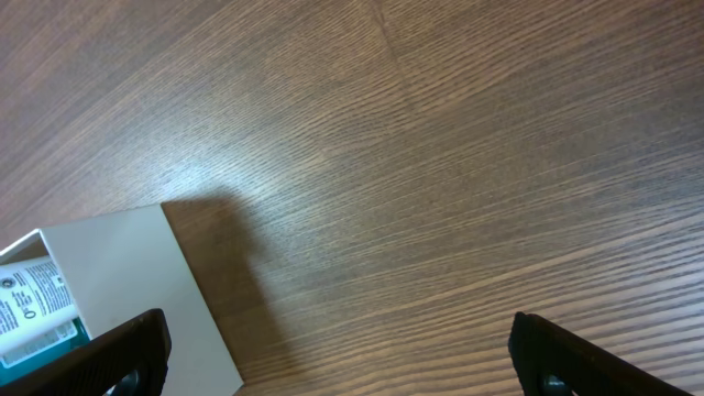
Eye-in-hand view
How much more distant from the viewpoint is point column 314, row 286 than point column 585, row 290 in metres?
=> ~0.061 m
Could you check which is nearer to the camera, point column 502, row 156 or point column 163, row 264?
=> Point column 502, row 156
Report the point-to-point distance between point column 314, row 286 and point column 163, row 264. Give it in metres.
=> ~0.131 m
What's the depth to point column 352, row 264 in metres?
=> ~0.278 m
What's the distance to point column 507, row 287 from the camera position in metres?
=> ~0.245 m
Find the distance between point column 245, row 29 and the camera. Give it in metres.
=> ~0.279 m
